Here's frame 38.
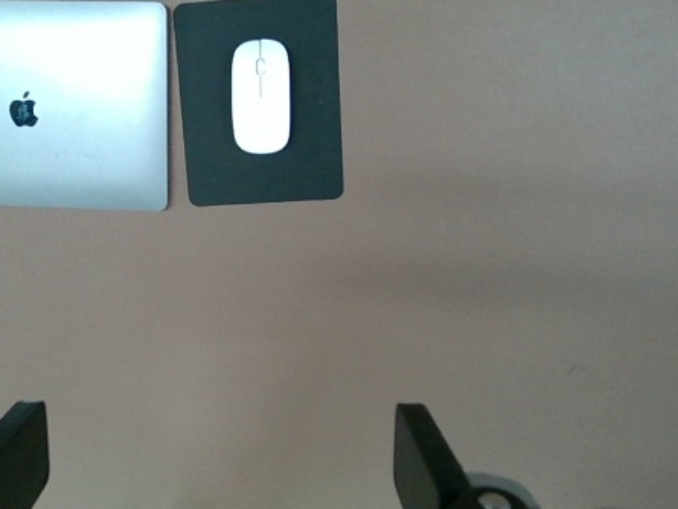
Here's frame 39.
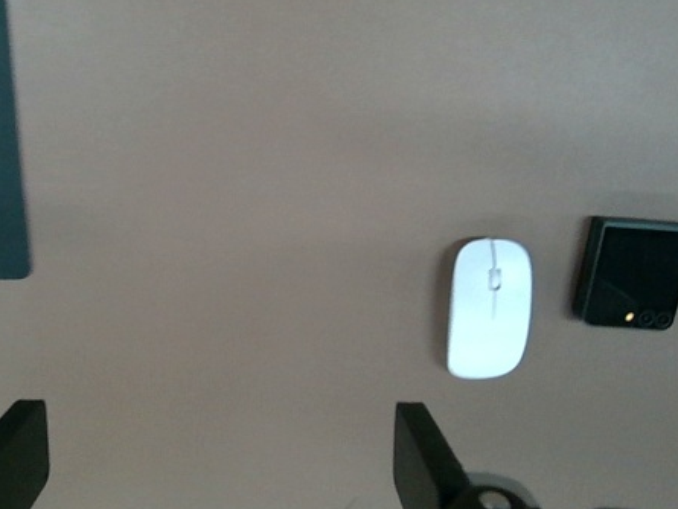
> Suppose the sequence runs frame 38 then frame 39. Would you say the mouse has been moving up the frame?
No
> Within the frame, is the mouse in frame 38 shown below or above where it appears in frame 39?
Above
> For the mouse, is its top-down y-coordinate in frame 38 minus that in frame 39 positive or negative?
Negative
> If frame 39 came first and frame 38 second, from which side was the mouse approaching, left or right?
Right
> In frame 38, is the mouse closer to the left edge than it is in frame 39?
Yes
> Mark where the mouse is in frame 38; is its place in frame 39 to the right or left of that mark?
Right
